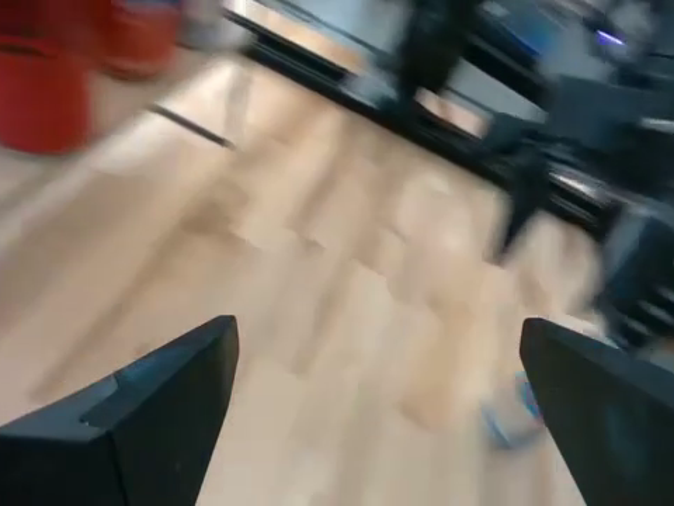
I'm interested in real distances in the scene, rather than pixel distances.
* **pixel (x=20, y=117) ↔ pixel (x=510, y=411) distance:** 46 centimetres
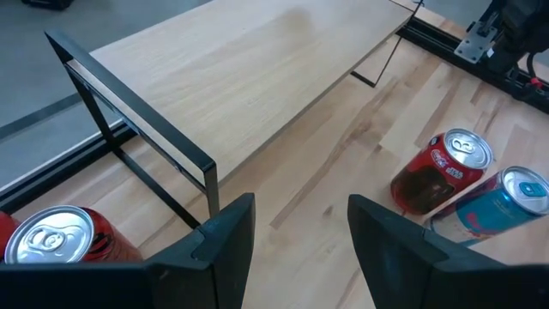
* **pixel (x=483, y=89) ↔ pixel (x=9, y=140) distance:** 182 centimetres
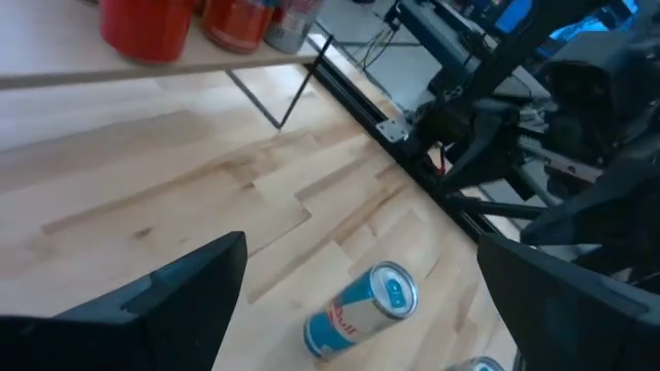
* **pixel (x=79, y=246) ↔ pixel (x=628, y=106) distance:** 45 centimetres
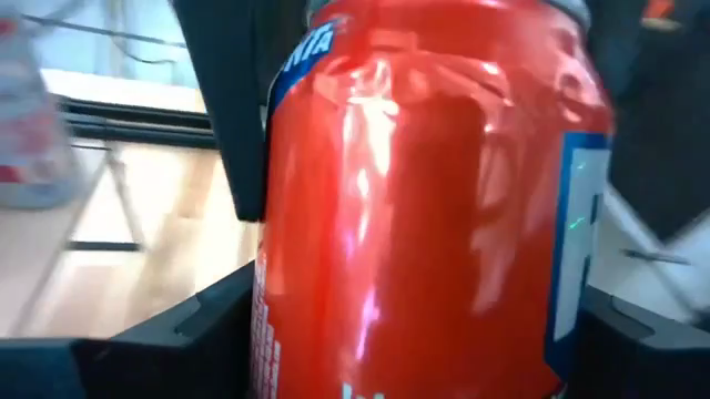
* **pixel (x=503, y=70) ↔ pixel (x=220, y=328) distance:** 7 centimetres
